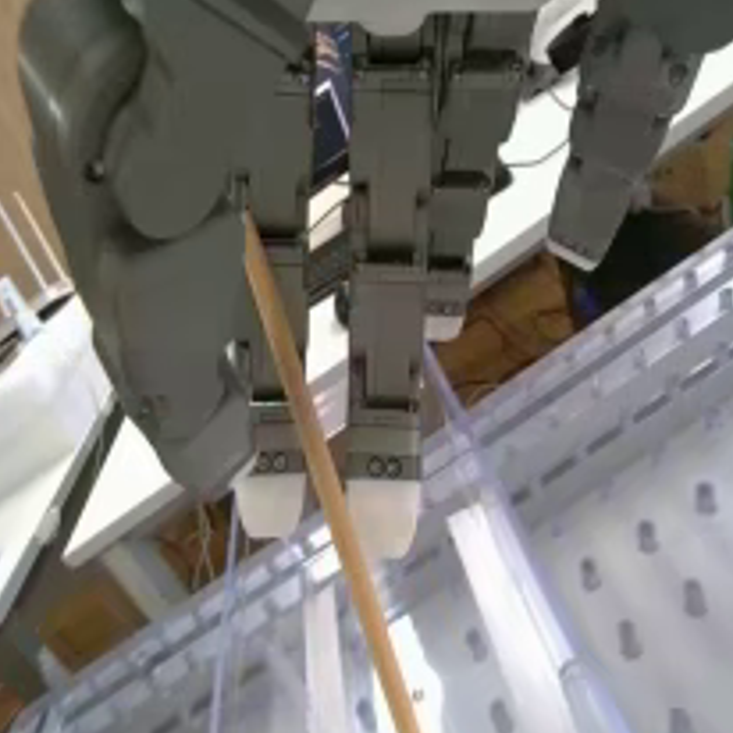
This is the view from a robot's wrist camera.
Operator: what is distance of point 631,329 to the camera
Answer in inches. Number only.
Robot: 10.2
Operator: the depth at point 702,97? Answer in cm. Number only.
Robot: 55.4
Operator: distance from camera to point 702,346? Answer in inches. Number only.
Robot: 9.7
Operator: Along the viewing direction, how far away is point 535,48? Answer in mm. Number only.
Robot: 902
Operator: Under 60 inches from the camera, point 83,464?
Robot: yes
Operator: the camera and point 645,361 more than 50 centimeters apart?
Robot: no
